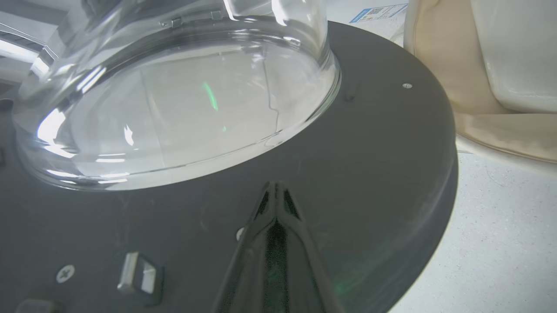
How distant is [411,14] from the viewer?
0.260m

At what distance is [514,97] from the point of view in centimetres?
25.2

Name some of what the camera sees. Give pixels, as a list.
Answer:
- metal latch (139,271)
- folded white sheet (513,43)

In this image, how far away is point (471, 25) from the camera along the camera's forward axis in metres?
0.268

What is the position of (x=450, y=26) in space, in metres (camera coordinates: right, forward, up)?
(0.232, 0.273, 0.173)

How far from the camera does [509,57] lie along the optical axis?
246 millimetres

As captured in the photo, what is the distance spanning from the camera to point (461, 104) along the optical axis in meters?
0.284

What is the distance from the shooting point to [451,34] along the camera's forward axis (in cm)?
27.6

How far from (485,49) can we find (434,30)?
0.229ft

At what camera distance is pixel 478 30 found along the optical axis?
26.2cm

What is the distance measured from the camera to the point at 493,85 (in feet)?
0.876

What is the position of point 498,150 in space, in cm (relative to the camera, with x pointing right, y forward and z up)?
(23.5, 21.6, 0.6)
